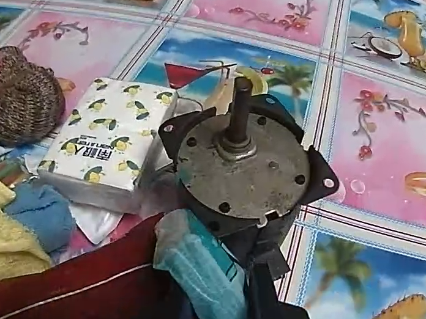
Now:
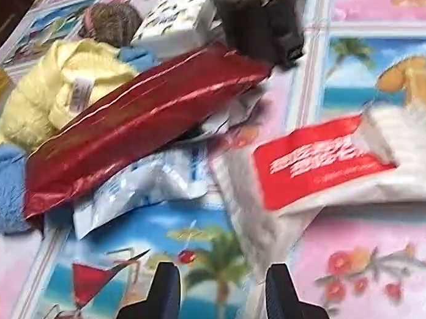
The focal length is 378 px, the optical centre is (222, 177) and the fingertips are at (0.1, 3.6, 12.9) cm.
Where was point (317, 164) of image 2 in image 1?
out of view
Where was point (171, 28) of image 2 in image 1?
[100, 174]
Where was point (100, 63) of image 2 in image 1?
out of view
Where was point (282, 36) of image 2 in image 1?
[262, 253]
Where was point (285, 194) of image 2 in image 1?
out of view
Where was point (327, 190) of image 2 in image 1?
out of view
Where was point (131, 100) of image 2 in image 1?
out of view
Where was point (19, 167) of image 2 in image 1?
out of view
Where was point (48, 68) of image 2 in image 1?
out of view
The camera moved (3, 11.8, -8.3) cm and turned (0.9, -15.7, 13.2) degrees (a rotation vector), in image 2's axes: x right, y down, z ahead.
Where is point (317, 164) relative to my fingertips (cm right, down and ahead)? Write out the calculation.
Same point in image 1: out of view, so can't triangulate
Depth by eye ≈ 15.8 cm
Right of the camera = (x - centre x) × depth / focal length = (317 - 222) × 15.8 / 378 = 4.0 cm
Down from the camera = (y - centre y) × depth / focal length = (164 - 177) × 15.8 / 378 = -0.5 cm
Offset = (right, down, depth) - fingertips = (4.0, -0.5, 15.8) - (0.1, 3.6, 12.9) = (3.9, -4.1, 2.9) cm
Is that point where the fingertips would close? no
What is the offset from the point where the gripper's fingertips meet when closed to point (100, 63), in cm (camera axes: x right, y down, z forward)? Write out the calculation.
Same point in image 1: out of view, so can't triangulate
Depth by eye ≈ 24.4 cm
Right of the camera ≈ -8.5 cm
Down from the camera ≈ -7.9 cm
Offset = (right, down, depth) - fingertips = (-8.5, -7.9, 24.4) - (0.1, 3.6, 12.9) = (-8.6, -11.5, 11.5) cm
Is that point where the fingertips would close? no
